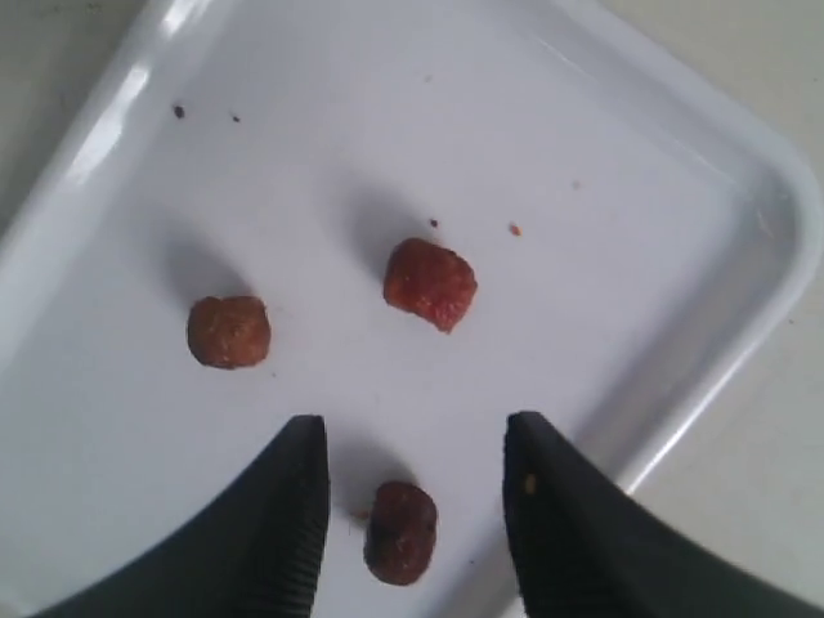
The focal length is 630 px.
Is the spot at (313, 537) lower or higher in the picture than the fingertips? In the picture, the spot at (313, 537) appears lower than the fingertips.
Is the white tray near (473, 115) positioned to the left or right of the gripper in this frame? For the white tray near (473, 115), it's right.
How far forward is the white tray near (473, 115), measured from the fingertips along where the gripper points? Roughly 9.2 centimetres.
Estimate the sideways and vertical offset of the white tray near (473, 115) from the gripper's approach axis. It's 1.8 centimetres to the right and 5.5 centimetres up.
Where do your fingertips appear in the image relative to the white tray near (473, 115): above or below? The fingertips appear below the white tray near (473, 115) in the image.
